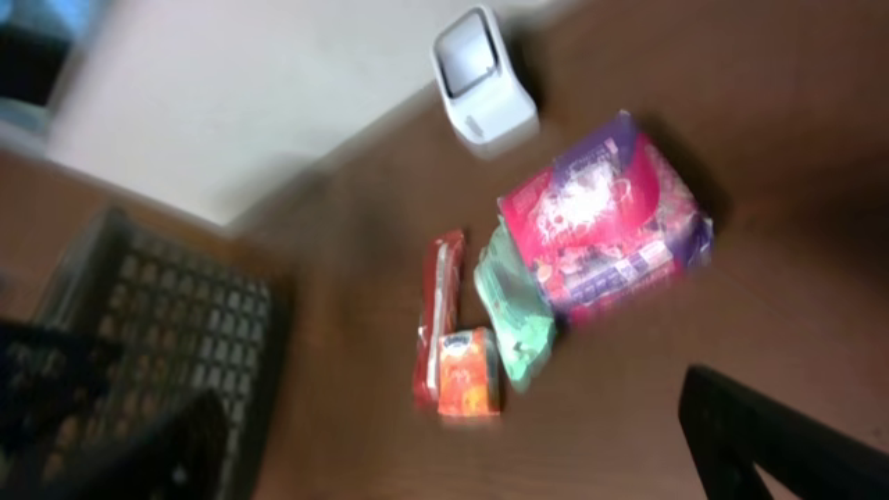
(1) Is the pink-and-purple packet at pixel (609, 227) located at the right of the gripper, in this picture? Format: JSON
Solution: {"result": true}
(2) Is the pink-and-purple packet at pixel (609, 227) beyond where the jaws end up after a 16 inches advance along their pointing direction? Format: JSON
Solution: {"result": false}
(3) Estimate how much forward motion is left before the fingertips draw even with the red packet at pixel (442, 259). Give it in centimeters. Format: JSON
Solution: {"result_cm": 35.7}
